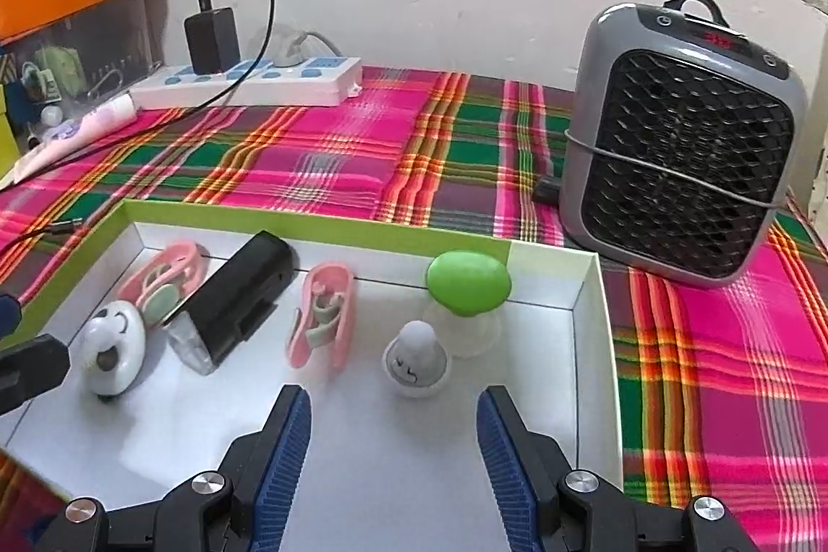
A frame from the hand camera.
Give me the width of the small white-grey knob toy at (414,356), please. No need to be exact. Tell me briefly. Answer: Around 2 cm, I'd say.
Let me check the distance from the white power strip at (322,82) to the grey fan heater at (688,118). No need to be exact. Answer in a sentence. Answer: The distance is about 29 cm.
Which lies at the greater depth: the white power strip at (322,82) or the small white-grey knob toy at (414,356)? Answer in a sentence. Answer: The white power strip is further away.
